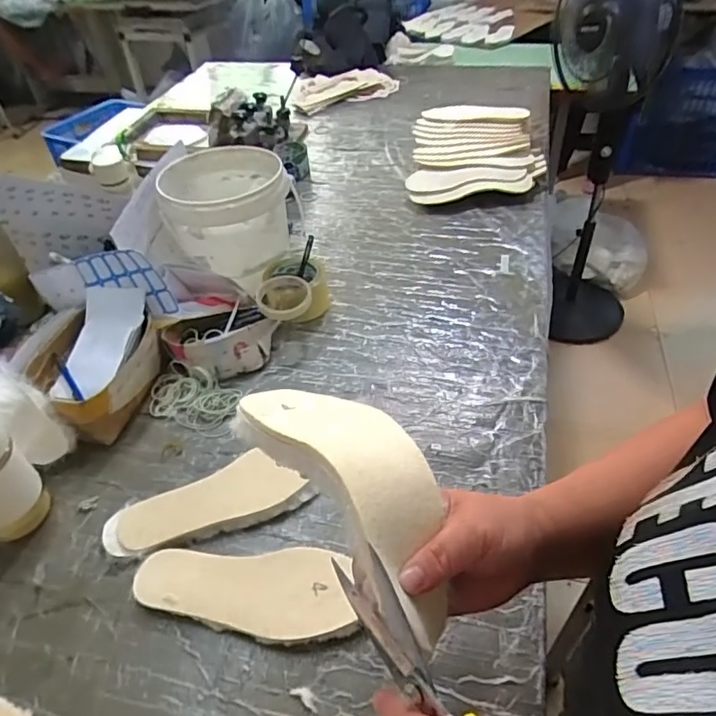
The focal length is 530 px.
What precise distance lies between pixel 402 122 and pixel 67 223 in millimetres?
916

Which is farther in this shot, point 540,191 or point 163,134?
point 163,134

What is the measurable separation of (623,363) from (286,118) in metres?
1.340

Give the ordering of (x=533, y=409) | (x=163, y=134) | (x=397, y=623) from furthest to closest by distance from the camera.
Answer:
1. (x=163, y=134)
2. (x=533, y=409)
3. (x=397, y=623)

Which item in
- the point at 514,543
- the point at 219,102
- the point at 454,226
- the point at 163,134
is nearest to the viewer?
the point at 514,543

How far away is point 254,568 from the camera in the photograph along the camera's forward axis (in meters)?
0.561

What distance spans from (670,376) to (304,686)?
167.6cm

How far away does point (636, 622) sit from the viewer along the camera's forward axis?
24.8cm

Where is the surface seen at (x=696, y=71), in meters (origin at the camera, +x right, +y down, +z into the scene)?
(1.405, -1.188, 2.200)

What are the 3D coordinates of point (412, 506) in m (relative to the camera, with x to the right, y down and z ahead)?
(0.033, 0.088, 0.315)

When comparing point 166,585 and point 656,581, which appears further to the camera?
point 166,585

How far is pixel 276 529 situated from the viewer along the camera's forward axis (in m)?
0.617

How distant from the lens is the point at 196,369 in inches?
30.46

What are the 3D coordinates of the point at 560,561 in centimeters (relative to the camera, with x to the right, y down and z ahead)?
(12.8, 12.8, 33.5)

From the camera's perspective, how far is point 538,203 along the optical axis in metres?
1.098

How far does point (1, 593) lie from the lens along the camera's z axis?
1.897 ft

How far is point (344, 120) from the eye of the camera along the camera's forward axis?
151.6 centimetres

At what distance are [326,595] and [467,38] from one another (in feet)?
6.993

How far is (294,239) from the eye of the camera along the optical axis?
41.16 inches

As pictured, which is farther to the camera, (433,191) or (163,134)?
(163,134)

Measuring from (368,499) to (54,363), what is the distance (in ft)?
2.024

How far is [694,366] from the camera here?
1.754m

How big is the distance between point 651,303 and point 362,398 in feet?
5.431
